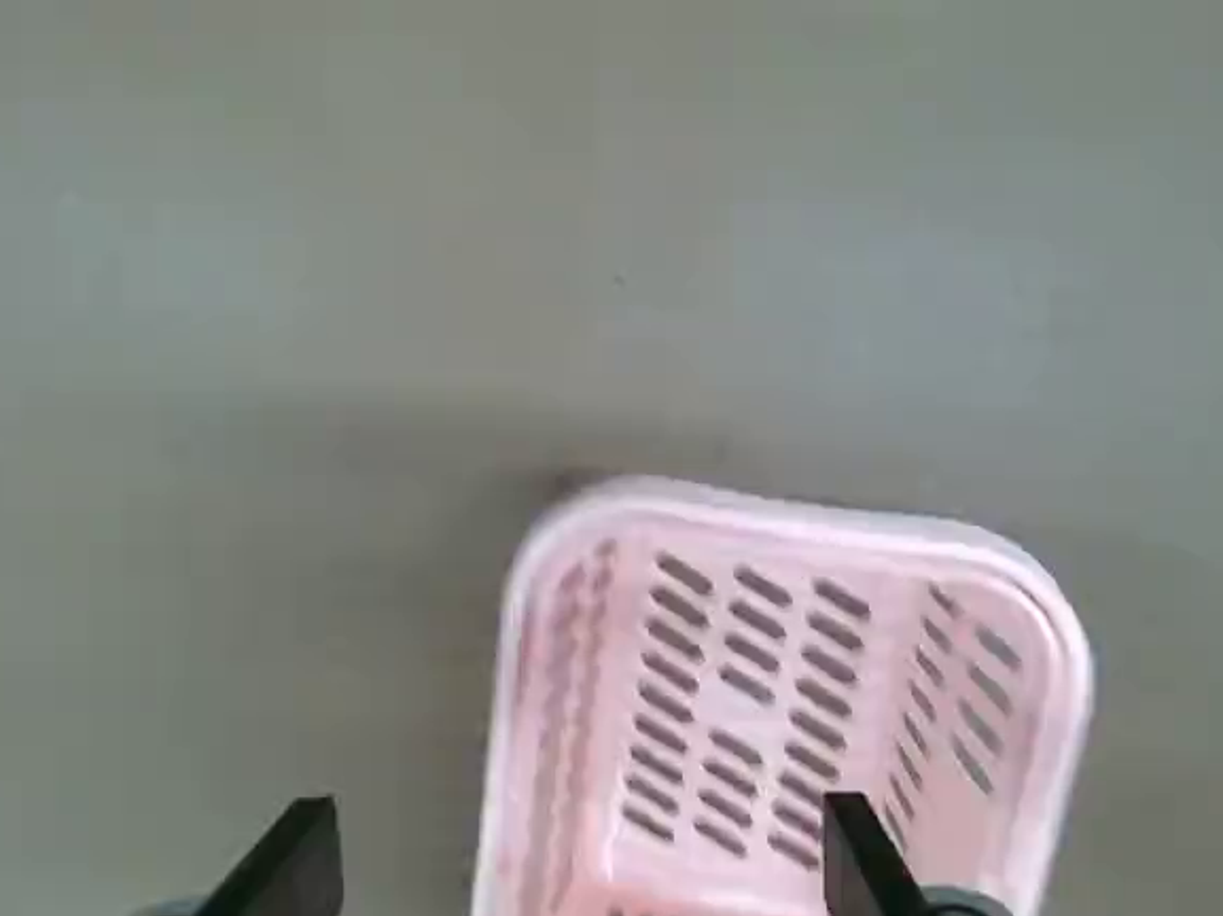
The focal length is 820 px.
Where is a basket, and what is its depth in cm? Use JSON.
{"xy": [781, 702], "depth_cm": 43.9}
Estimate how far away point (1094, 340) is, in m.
0.393
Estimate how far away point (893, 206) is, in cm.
39.3
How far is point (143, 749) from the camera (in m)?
0.489
